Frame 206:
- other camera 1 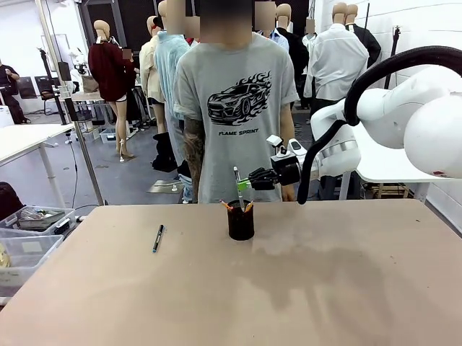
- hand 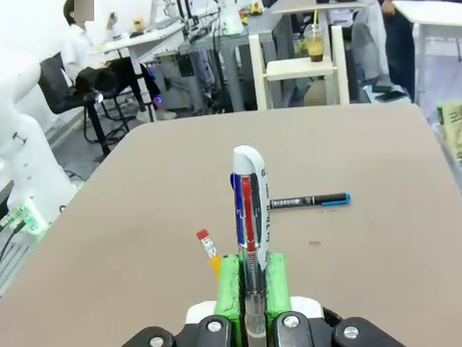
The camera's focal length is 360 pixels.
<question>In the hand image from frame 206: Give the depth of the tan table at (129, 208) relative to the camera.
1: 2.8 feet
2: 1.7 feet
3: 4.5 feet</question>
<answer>2: 1.7 feet</answer>
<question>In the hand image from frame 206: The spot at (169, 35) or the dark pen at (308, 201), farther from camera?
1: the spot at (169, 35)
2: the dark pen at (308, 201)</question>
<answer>1: the spot at (169, 35)</answer>
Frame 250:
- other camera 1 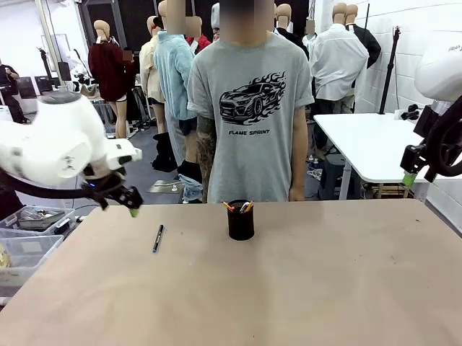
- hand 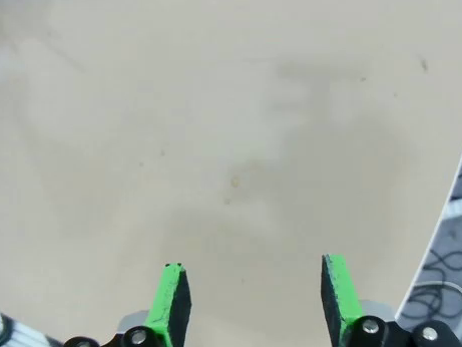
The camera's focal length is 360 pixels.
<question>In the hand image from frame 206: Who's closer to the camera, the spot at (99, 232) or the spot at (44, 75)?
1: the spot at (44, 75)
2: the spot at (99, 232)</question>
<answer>2: the spot at (99, 232)</answer>
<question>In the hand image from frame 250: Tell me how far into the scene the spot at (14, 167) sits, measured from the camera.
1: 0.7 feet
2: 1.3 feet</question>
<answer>2: 1.3 feet</answer>
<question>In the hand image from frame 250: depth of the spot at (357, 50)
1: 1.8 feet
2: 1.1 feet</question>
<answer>2: 1.1 feet</answer>
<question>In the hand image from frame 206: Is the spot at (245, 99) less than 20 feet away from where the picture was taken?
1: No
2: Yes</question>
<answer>2: Yes</answer>
